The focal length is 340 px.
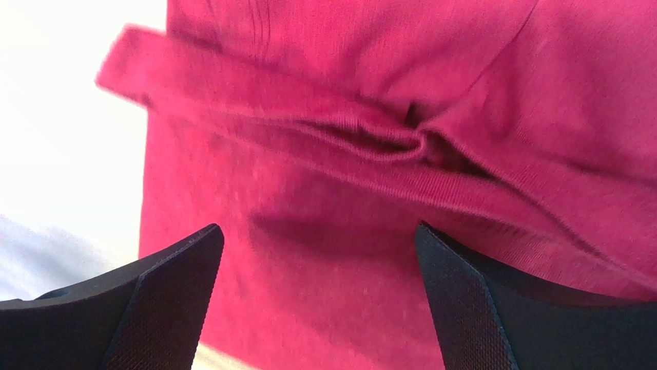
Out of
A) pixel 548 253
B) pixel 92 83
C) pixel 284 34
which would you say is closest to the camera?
pixel 548 253

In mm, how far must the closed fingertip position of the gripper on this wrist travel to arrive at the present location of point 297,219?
16

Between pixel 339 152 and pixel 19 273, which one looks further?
pixel 19 273

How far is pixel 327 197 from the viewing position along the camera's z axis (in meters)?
0.153

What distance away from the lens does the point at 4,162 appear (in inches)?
10.26

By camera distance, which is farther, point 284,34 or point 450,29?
point 284,34

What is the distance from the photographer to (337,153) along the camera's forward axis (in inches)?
5.47

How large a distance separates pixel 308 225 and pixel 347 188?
0.093 ft

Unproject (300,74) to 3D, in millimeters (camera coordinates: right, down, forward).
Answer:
(-12, -49, 145)

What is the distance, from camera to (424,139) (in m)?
0.123

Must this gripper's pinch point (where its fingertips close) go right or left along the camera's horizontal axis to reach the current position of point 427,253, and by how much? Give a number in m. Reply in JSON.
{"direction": "right", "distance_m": 0.044}

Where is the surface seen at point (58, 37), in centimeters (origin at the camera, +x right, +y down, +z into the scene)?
(-16.8, -9.2, 20.5)

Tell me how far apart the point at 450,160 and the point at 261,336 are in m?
0.141

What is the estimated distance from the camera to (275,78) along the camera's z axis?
0.476 feet

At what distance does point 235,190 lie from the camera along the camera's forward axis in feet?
0.556

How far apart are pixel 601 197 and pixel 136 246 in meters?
0.259

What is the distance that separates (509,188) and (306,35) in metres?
0.100

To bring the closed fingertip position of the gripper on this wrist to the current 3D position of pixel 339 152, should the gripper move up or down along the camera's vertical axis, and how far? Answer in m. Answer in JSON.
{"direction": "up", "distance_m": 0.035}

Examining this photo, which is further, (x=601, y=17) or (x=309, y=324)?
(x=309, y=324)

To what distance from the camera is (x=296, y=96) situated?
139 mm

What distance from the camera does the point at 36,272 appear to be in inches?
11.38

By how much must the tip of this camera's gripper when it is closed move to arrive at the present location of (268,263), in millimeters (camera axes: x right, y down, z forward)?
(-26, 20, 24)

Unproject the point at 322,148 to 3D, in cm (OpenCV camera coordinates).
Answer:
(-0.3, -1.6, 14.1)

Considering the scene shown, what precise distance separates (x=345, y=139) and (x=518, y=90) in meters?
0.063

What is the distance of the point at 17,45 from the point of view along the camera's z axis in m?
0.219

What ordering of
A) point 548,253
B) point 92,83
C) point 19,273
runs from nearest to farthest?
point 548,253
point 92,83
point 19,273

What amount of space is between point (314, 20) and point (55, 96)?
0.195 metres
